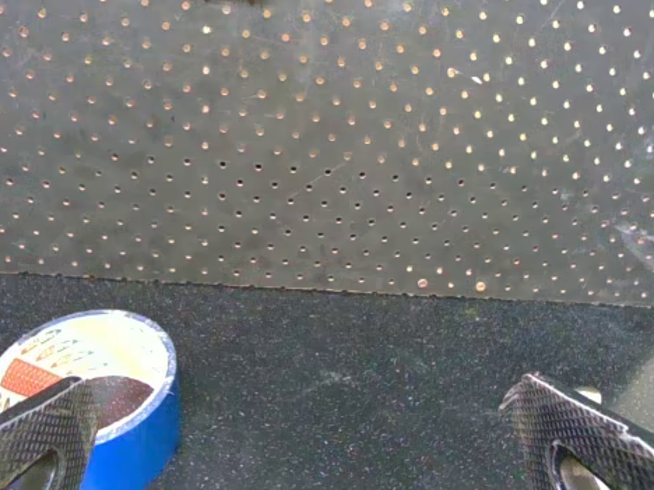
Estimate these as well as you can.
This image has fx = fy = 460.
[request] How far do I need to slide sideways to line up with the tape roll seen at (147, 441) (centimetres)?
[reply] 7.7 centimetres left
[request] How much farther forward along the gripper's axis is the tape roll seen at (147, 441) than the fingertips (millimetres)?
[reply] 71 millimetres
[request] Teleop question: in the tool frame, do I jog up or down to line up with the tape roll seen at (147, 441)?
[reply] down
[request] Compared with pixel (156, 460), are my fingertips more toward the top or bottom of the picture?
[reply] top
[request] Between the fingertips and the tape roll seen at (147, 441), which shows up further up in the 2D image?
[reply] the fingertips
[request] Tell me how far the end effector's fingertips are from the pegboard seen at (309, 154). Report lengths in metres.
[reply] 0.241 metres
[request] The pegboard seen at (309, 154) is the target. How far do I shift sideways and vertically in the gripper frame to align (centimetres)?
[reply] 0.2 centimetres left, 2.4 centimetres down
